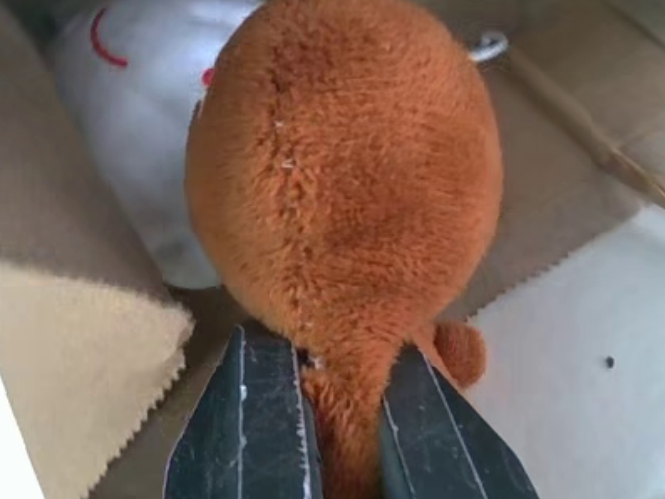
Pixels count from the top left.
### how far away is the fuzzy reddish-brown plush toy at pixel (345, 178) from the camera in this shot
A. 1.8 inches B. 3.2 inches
B.

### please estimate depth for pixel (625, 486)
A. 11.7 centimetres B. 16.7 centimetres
A.

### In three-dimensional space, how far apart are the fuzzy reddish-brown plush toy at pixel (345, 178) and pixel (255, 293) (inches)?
0.7 inches.

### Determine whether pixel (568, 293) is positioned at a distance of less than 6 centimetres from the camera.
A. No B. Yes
A.

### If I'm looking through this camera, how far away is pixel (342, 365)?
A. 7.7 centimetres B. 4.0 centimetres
A.

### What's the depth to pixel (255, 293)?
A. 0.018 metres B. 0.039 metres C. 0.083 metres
C.

